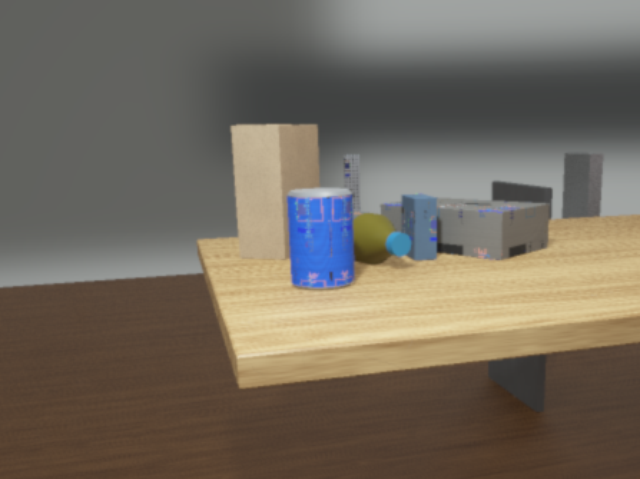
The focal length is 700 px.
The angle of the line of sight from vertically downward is 82 deg.
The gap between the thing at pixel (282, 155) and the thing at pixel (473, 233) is 9.8 cm.
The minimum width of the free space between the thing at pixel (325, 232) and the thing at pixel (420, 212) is 15.0 cm.
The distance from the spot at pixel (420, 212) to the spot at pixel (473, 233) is 8.5 cm.
